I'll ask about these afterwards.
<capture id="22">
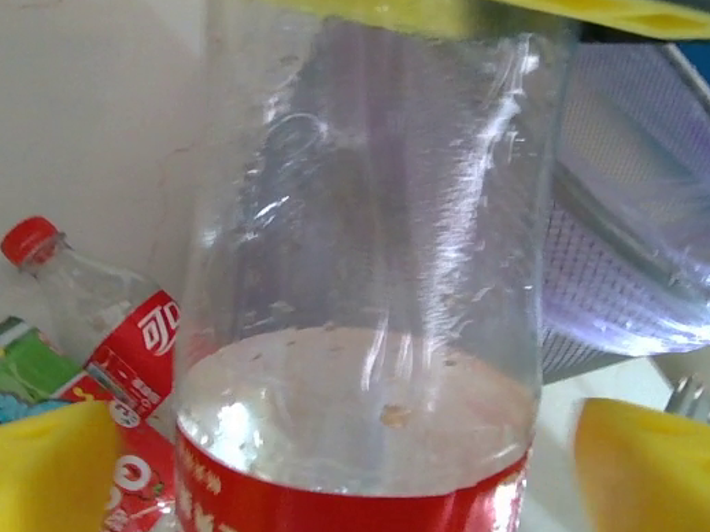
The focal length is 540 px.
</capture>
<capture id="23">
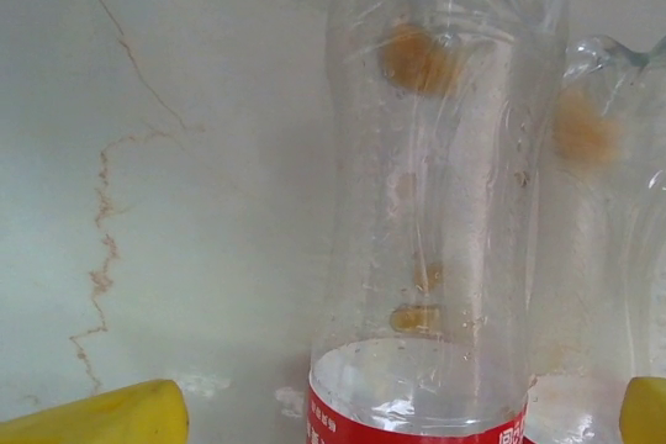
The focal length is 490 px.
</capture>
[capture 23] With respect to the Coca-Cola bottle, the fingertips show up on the left side of the frame.
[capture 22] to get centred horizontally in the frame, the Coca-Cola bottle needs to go right.
